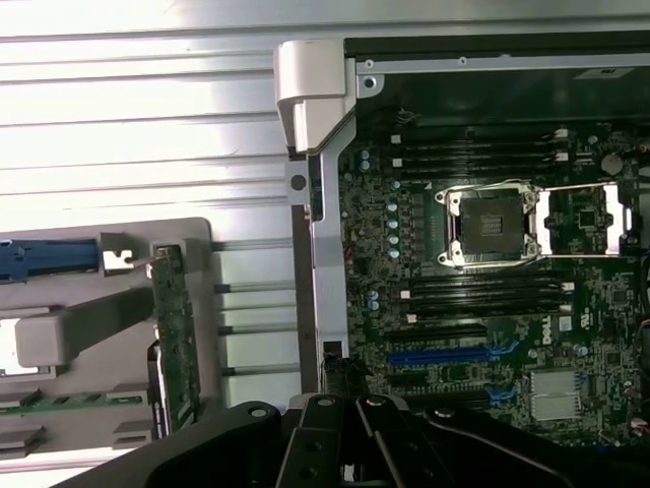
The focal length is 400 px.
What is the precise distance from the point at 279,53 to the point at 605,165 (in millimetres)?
320

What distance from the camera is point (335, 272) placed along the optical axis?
210 millimetres

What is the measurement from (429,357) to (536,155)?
0.683 ft

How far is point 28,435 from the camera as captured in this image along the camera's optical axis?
0.36m

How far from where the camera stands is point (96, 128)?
37.0 centimetres

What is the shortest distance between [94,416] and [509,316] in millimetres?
394

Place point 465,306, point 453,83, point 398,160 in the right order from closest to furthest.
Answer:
point 453,83 → point 398,160 → point 465,306

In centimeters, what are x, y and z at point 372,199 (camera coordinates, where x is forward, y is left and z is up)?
(36.0, -4.3, 4.4)

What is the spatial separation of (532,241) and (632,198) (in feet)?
0.35

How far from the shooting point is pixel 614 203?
0.32m

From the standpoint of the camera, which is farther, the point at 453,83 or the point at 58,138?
the point at 58,138

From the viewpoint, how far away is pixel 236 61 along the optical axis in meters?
0.37

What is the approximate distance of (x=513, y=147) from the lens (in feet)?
1.18

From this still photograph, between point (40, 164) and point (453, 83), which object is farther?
point (40, 164)

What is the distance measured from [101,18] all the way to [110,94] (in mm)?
69

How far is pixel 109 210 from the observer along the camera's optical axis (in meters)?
0.37

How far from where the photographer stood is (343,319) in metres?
0.21

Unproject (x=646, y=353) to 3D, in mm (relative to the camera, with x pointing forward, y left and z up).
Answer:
(374, -305, -99)

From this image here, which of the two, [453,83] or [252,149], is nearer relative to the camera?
[453,83]

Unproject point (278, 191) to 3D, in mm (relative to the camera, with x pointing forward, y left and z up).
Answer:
(375, 43, 53)

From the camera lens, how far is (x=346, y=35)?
0.37m

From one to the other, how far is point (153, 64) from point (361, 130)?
0.20 metres

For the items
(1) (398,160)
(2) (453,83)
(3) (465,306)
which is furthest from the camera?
(3) (465,306)
